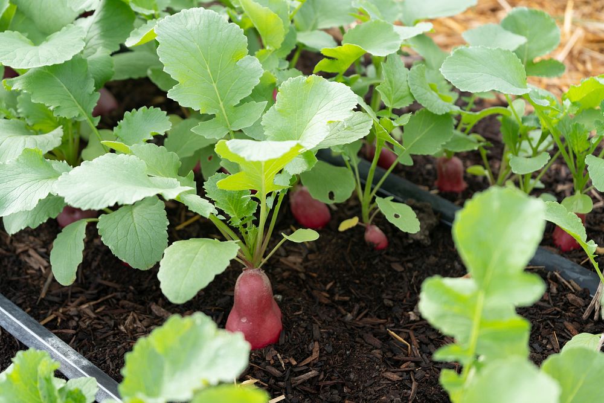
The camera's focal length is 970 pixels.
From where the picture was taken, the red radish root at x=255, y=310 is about 0.677 meters away.
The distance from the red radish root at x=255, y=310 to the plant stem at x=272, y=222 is 0.064 meters.
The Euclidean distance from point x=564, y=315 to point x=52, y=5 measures 0.468 meters.
